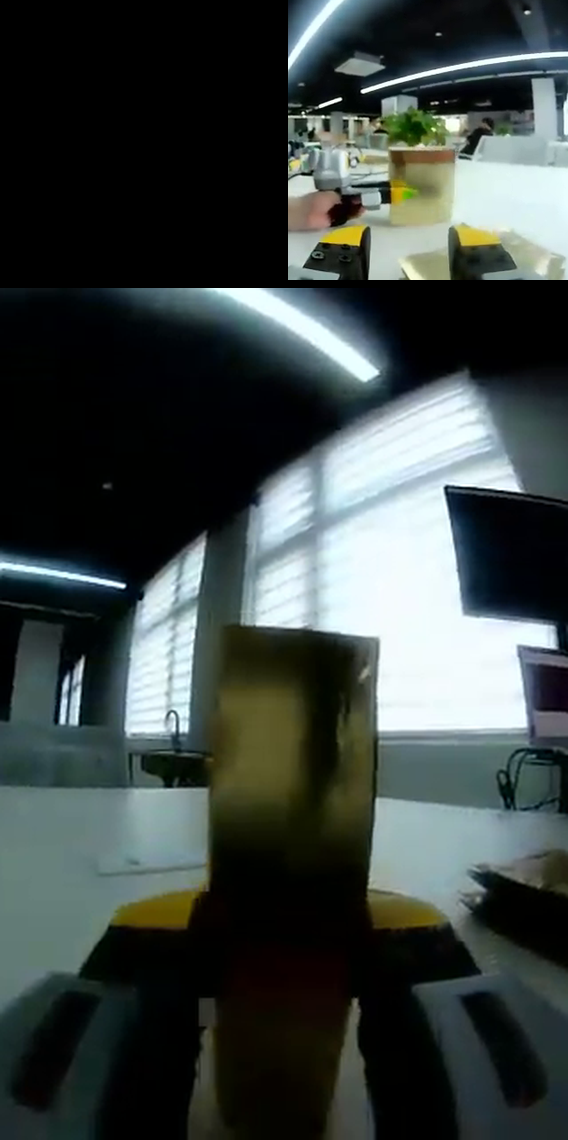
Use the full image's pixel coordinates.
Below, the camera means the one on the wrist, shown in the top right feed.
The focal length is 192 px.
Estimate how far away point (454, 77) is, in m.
4.914
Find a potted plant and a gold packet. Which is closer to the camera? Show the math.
Potted plant: pixel (414, 125), depth ≈ 98.1 cm
Gold packet: pixel (433, 279), depth ≈ 14.4 cm
Depths: 14.4 < 98.1
Answer: gold packet
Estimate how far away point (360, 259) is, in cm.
7.5
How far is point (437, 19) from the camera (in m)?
2.638
